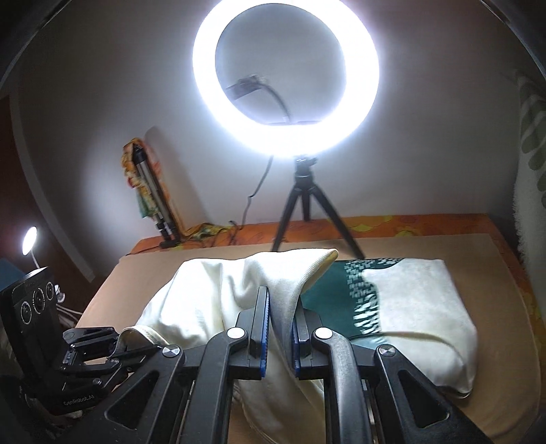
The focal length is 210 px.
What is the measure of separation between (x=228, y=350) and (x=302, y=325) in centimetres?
3.3

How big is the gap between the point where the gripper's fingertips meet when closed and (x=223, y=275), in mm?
76

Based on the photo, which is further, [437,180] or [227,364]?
[437,180]

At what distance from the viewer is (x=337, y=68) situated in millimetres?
251

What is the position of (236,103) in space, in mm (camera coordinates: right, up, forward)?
(-61, 216, 287)

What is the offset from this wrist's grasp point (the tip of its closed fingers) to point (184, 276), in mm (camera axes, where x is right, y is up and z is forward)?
(-95, -5, 75)

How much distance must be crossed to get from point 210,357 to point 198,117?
0.482 metres

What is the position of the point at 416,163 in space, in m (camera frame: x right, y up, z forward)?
(0.299, 0.155, 0.352)

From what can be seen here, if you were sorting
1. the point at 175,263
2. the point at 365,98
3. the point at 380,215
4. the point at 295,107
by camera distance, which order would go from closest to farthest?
the point at 365,98 < the point at 295,107 < the point at 380,215 < the point at 175,263

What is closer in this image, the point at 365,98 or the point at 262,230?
the point at 365,98

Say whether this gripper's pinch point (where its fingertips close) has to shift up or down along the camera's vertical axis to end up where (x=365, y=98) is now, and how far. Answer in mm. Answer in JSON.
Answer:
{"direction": "up", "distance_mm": 191}

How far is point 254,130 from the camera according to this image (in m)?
0.301

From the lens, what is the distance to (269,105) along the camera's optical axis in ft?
0.946

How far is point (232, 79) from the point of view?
0.286 metres

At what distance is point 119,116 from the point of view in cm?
41.9

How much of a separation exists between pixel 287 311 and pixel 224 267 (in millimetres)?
113

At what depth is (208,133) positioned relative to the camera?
0.425 metres

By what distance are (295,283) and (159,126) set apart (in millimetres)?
540

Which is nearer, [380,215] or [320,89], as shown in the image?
[320,89]

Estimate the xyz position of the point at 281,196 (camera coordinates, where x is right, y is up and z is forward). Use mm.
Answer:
(16, 95, 494)

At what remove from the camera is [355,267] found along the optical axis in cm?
28.6

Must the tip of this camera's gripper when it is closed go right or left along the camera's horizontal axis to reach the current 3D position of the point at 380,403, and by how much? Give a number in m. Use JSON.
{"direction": "right", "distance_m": 0.034}

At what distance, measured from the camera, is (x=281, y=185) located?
18.66 inches

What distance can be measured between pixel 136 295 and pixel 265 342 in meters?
0.538

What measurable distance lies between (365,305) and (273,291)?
186mm

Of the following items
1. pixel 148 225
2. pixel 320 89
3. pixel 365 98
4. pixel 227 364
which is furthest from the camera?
pixel 148 225

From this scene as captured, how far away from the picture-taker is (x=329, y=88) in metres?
0.279
